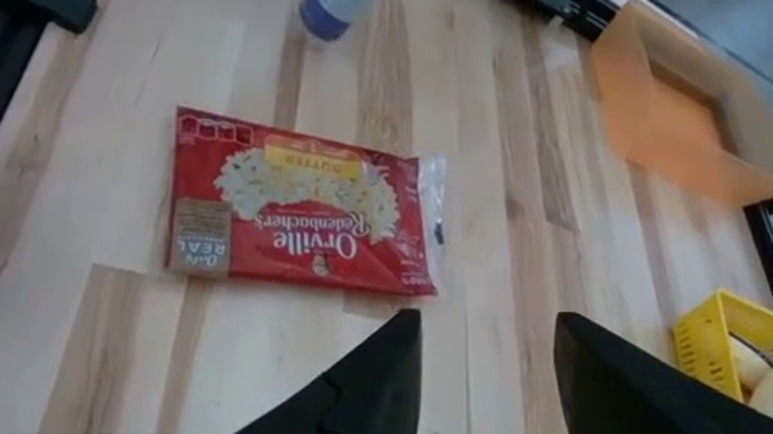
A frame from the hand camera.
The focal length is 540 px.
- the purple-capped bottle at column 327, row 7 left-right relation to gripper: Left
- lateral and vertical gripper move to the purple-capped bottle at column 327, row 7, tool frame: 8.9 centimeters to the left; 7.9 centimeters up
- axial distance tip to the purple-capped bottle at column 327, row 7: 30.8 centimeters
